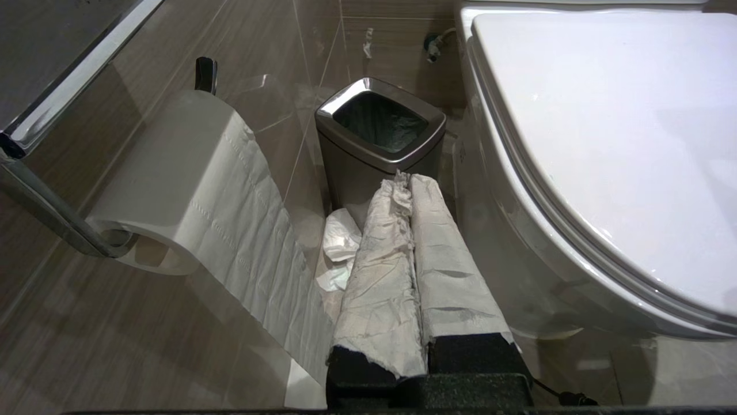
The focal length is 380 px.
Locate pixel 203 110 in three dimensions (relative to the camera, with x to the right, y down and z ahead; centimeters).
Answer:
(-10.8, -6.7, 24.1)

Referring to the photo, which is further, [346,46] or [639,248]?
[346,46]

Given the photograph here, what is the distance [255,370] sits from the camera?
1.816 feet

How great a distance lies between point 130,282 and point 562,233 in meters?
0.413

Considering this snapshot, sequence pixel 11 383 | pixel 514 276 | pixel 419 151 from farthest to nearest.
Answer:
pixel 419 151 > pixel 514 276 > pixel 11 383

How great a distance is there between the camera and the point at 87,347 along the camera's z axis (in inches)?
10.08

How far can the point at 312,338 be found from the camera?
450mm

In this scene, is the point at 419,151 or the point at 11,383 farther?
the point at 419,151

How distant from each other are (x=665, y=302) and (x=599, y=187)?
0.416ft

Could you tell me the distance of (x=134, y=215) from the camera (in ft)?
0.589

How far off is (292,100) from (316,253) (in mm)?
360

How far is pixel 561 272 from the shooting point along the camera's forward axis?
41.0 cm

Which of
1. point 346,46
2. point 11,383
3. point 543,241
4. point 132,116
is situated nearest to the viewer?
point 11,383

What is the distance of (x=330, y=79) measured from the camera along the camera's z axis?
89.0cm

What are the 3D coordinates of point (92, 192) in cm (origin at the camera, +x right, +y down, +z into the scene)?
(-19.5, -1.4, 25.7)

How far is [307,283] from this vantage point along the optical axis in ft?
1.375

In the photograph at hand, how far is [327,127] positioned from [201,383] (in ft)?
1.541

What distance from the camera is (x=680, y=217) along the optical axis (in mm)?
368

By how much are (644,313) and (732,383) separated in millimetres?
537

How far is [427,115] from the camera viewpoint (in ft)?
2.343

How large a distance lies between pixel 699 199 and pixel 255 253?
17.38 inches

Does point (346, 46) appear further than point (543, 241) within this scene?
Yes

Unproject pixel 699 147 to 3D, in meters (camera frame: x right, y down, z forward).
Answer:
(0.375, -0.073, 0.415)
